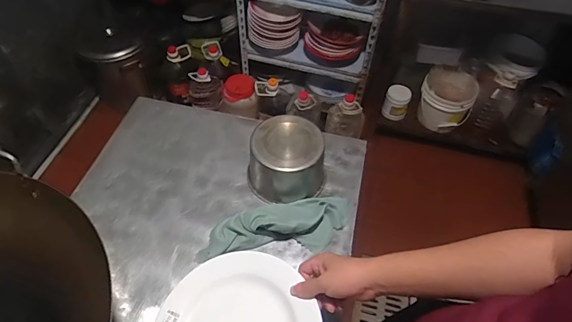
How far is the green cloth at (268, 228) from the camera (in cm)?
75.3
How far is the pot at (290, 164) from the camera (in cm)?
81.4
